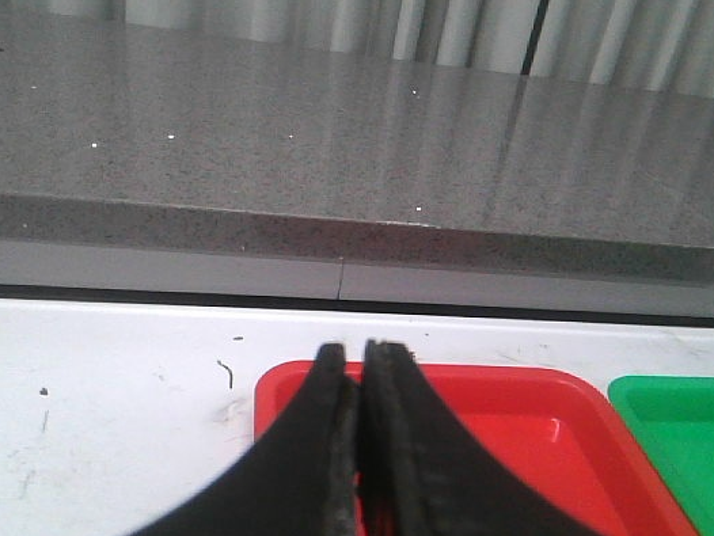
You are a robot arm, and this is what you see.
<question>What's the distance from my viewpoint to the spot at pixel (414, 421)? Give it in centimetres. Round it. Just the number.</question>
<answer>9</answer>
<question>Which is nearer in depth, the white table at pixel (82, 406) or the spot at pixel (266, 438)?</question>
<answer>spot at pixel (266, 438)</answer>
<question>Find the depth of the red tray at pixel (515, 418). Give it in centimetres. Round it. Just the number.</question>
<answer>52</answer>
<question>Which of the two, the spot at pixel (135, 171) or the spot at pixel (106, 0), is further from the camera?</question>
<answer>spot at pixel (106, 0)</answer>
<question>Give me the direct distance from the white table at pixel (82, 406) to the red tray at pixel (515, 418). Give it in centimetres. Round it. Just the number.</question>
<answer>32</answer>
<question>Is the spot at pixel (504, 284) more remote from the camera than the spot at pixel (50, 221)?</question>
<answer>yep</answer>
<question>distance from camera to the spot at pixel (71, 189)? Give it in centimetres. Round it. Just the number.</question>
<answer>54</answer>
